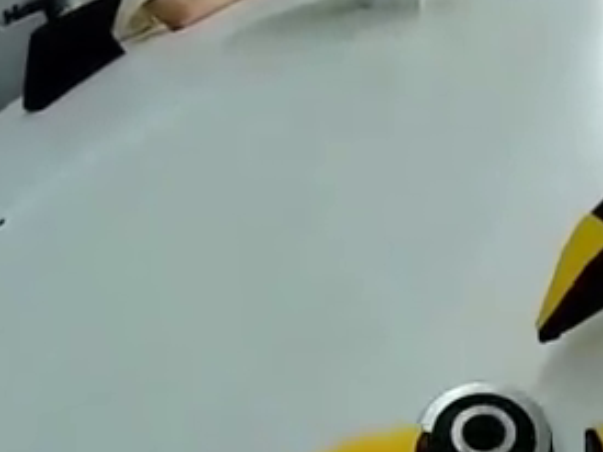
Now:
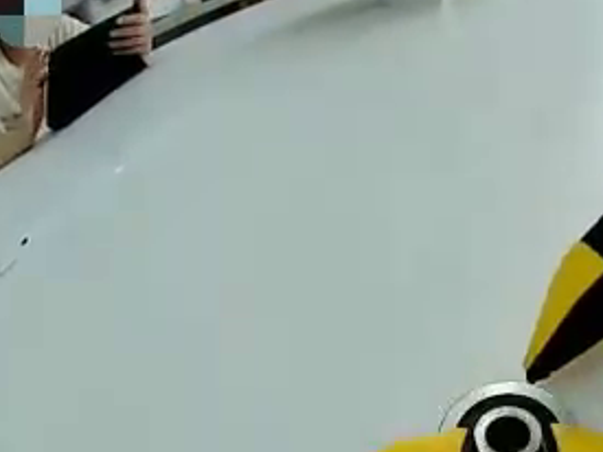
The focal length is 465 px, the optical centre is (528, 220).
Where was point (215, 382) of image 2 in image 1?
[209, 366]
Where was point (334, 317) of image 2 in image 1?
[326, 304]
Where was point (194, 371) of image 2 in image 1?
[186, 355]
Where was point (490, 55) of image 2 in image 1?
[470, 62]
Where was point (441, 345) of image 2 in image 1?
[431, 332]
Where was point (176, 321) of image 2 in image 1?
[166, 306]
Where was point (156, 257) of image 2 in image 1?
[144, 243]
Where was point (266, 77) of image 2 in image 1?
[249, 72]
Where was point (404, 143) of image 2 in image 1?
[389, 143]
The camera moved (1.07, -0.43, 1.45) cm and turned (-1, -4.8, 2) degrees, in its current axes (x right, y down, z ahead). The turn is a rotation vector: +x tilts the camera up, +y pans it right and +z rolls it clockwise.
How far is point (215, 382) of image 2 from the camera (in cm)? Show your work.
In image 1: (209, 366)
Lens distortion: too large to triangulate
Depth by eye ~ 15.2 cm
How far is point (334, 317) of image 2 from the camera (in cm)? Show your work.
In image 1: (326, 304)
Lens distortion: too large to triangulate
Depth by eye ~ 18.4 cm
